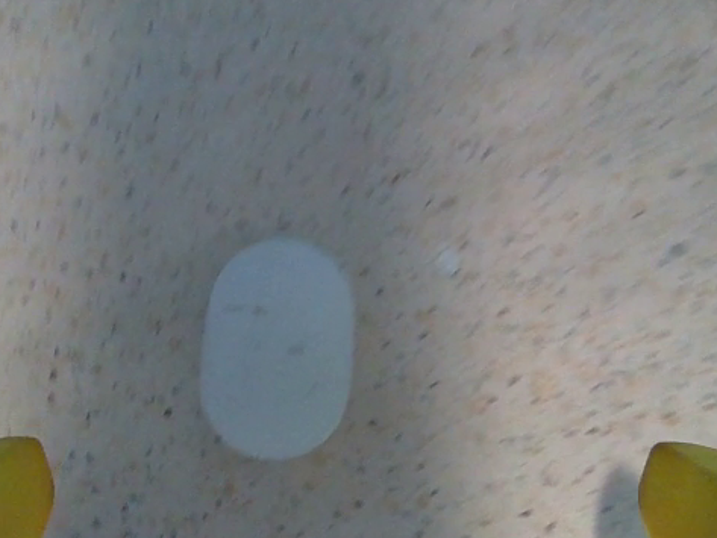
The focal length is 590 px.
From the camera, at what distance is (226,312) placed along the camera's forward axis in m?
0.159

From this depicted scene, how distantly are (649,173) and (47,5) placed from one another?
0.221m

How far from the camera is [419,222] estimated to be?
19.1cm

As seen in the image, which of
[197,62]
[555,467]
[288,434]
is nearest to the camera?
[288,434]

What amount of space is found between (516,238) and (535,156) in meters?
0.029

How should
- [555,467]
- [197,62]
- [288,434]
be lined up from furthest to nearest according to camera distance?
[197,62] → [555,467] → [288,434]

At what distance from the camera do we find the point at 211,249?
189 millimetres

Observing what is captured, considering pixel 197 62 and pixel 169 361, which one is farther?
pixel 197 62

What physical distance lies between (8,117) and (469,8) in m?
0.167

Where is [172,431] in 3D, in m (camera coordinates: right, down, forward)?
(-0.056, 0.049, 0.176)

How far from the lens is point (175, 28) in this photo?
0.682 feet

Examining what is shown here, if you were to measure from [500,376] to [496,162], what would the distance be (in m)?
0.069

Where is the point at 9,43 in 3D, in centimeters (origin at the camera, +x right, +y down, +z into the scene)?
(-12.7, -8.2, 20.6)

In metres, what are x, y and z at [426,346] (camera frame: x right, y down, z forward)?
(0.021, 0.024, 0.182)

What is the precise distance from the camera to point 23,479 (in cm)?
8.2

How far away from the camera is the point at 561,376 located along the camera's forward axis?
180mm

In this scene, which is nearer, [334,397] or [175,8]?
[334,397]

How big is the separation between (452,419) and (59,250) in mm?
136

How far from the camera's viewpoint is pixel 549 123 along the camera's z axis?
0.200m

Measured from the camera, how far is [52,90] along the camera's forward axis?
202mm

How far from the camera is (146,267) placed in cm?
18.8

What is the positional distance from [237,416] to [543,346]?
0.094m

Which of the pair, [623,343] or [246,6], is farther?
[246,6]
